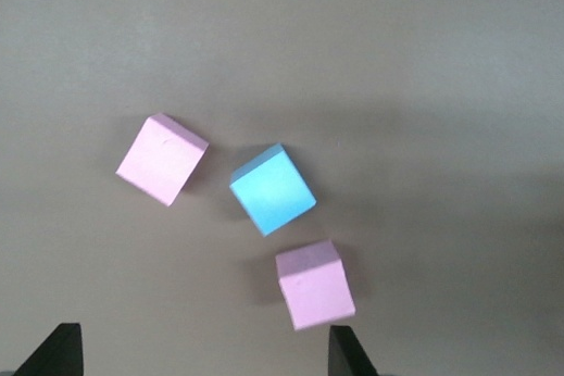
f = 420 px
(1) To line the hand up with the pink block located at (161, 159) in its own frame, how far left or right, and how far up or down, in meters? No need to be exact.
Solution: Left by 0.06 meters, up by 0.07 meters
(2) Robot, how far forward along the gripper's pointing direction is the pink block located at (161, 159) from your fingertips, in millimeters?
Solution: 237 millimeters
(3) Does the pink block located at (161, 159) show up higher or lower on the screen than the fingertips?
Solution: Higher
